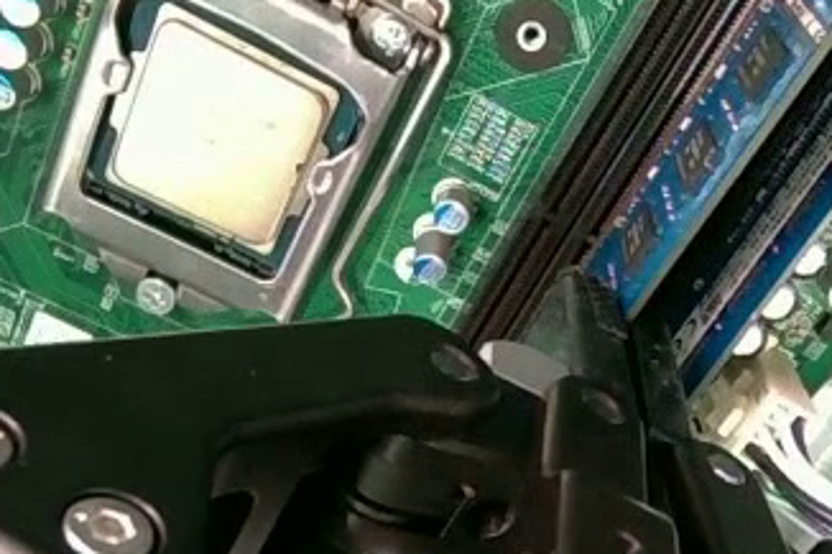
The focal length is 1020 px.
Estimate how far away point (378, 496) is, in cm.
11.2
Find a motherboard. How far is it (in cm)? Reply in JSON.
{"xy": [70, 75], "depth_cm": 16.4}
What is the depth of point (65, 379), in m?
0.087
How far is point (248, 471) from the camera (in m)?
0.096
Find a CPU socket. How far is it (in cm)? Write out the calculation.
Position in the image: (246, 82)
Edge pixels: (94, 35), (393, 167)
Size in the image = √((393 − 94)² + (167 − 35)²) = 327 px
True size ≈ 5.0 cm
Depth = focal length × true size / size in the image = 1020 × 5.0 / 327 = 15.6 cm
